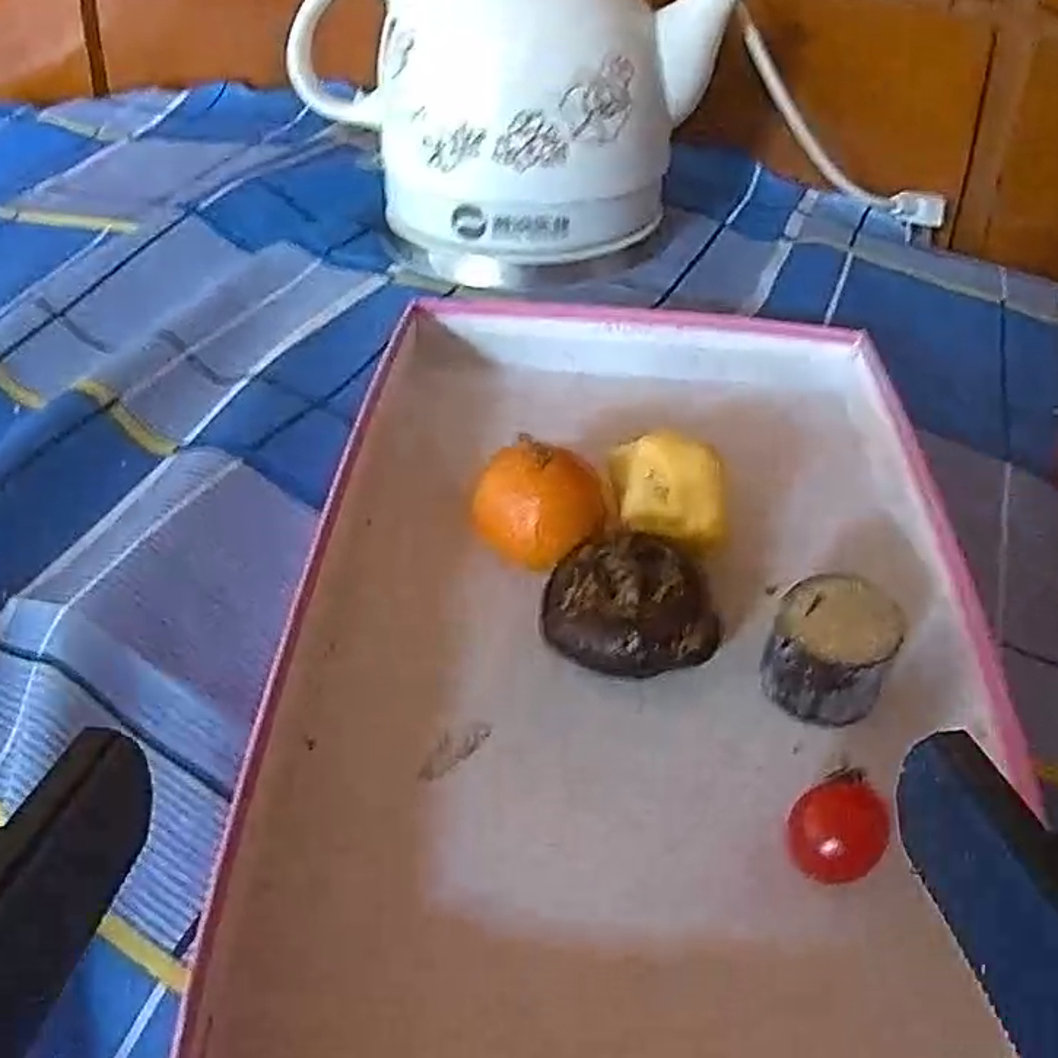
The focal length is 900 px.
Quick one: depth of the tomato located at (841, 826)? Answer: Its depth is about 18.9 centimeters.
Quick one: depth of the white ceramic electric kettle? Answer: Its depth is about 38.0 centimeters.
Quick one: depth of the pink-rimmed cardboard tray? Answer: Its depth is about 19.3 centimeters.
Quick one: depth of the dark brown fruit located at (622, 609)? Answer: Its depth is about 23.9 centimeters.
Quick one: depth of the yellow peeled fruit located at (663, 476)? Answer: Its depth is about 28.2 centimeters.
The dark brown fruit located at (622, 609): how wide? Answer: Maybe 4.8 centimeters.
Q: distance between the pink-rimmed cardboard tray located at (517, 924) and the tomato located at (841, 826)? Answer: About 7.9 centimeters, straight-line.
